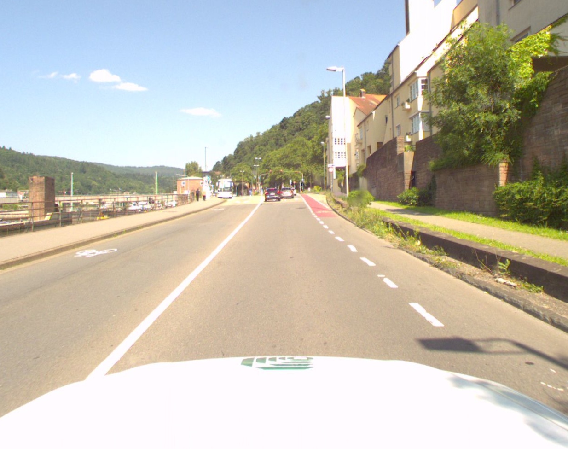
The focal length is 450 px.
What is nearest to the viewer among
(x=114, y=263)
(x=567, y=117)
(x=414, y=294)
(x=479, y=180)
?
(x=414, y=294)

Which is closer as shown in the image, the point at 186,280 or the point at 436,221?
the point at 186,280

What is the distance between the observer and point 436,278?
778 centimetres

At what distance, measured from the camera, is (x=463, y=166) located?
60.3 ft

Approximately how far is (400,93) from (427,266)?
3410 cm

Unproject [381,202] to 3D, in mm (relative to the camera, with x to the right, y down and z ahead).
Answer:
(6419, -1495, 29856)

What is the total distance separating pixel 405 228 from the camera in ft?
41.8

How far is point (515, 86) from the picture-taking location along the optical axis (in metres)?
15.4

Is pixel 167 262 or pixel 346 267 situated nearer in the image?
pixel 346 267

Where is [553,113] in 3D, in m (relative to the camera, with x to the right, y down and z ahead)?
(8.26, -3.37, 13.73)

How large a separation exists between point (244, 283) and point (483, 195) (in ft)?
42.1

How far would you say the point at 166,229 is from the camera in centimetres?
1877

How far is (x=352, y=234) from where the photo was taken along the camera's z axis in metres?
15.0

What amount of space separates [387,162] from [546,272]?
26434 millimetres

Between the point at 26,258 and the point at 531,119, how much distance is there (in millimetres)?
15589

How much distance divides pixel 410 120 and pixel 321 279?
108 feet

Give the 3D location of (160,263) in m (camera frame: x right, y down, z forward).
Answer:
(-2.67, 0.80, 9.61)

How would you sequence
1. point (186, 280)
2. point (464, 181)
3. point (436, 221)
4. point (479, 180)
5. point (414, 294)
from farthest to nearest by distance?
point (464, 181), point (479, 180), point (436, 221), point (186, 280), point (414, 294)

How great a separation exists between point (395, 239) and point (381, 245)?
0.56m

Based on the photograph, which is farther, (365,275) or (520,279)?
(365,275)

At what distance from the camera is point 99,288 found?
7.32m

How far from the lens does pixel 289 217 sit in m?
23.3

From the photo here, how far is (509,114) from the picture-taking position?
585 inches
